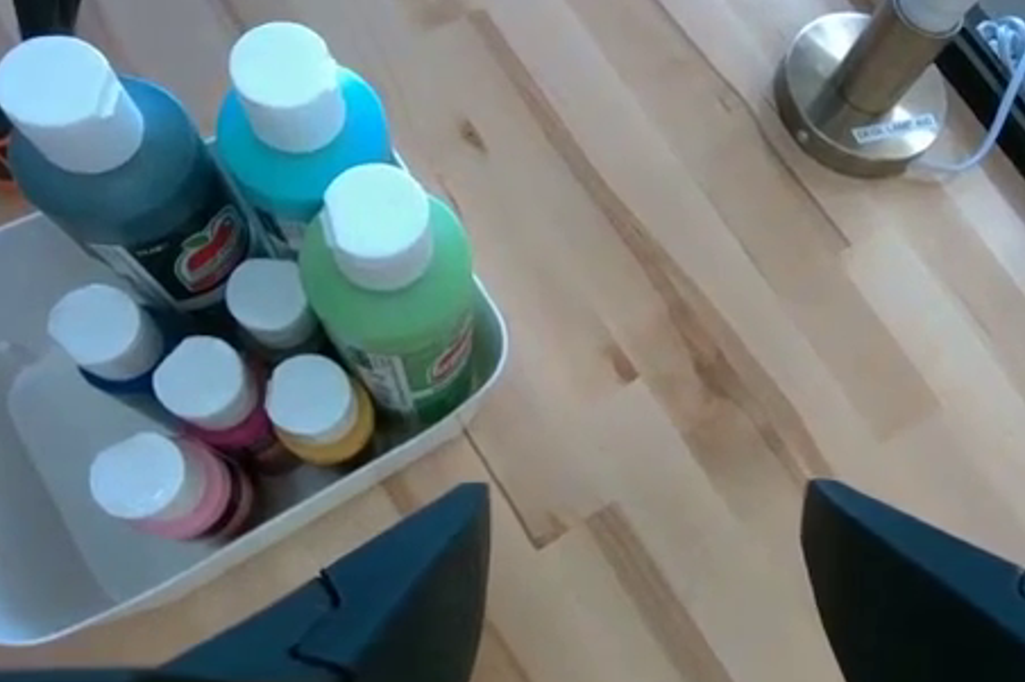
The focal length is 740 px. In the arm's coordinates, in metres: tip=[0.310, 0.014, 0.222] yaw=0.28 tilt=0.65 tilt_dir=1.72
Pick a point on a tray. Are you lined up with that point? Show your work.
Tray: pixel (10, 560)
Where the gripper would land if it went straight down: (568, 579)
Error right in the picture ≈ -0.201 m
Error up in the picture ≈ 0.002 m
Picture right, in the arm's axes = (cos(yaw), sin(yaw)) = (cos(0.28), sin(0.28)) = (0.961, 0.276)
Picture up, in the arm's axes = (-sin(yaw), cos(yaw)) = (-0.276, 0.961)
Move = error right * picture right + error up * picture up = -0.201 * (0.961, 0.276) + 0.002 * (-0.276, 0.961) = (-0.194, -0.054) m
Target = tip + move = (0.310, 0.014) + (-0.194, -0.054) = (0.116, -0.040) m
Distance to move = sqrt((-0.194)^2 + (-0.054)^2) = 0.201 m
Lined up (within 0.02 m)? 0.201 >= 0.02, so no
